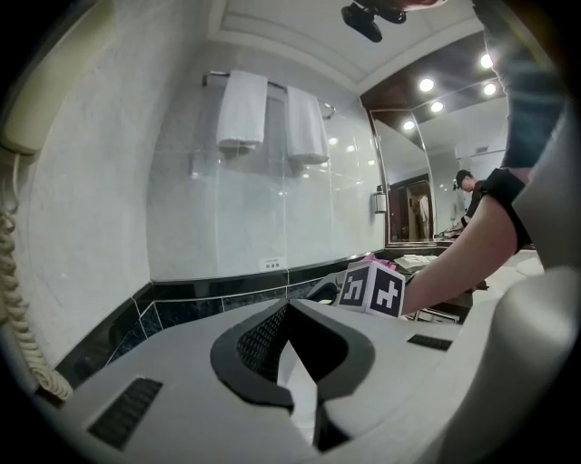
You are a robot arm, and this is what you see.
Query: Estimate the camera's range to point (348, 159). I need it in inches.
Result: ~25.5 in
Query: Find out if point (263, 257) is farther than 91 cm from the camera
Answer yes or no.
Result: no
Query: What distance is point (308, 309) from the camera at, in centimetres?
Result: ~8.6 cm
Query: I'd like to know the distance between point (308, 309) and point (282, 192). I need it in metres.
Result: ~0.446 m
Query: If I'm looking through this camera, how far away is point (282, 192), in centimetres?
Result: ~48.7 cm
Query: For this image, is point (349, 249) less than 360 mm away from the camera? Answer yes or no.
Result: no
